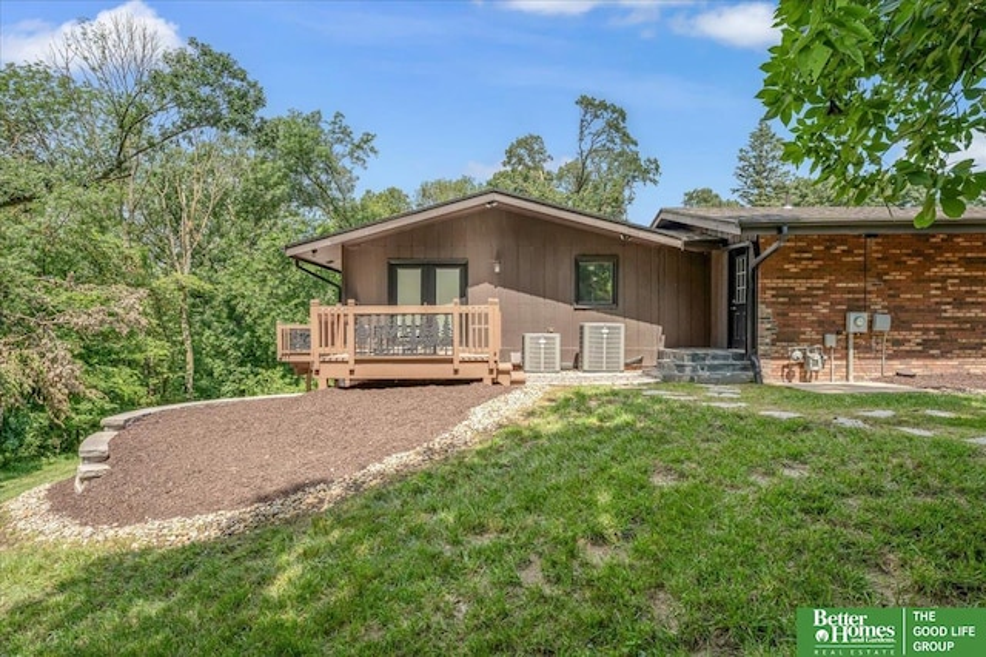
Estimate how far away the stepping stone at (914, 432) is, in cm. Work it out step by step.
Opposite edges: (896, 428), (934, 435)
Physical size ≈ 33.7 cm
Size in the image = √((934 − 896)² + (435 − 428)²) = 39 px
Focal length ≈ 570 px
Distance from the camera = focal length × physical size ÷ size in the image = 570 × 33.7 ÷ 39 = 492.5 cm
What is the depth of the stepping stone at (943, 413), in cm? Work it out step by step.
Opposite edges: (924, 412), (957, 415)
Physical size ≈ 34.0 cm
Size in the image = √((957 − 924)² + (415 − 412)²) = 33 px
Distance from the camera = focal length × physical size ÷ size in the image = 570 × 34.0 ÷ 33 = 587.3 cm
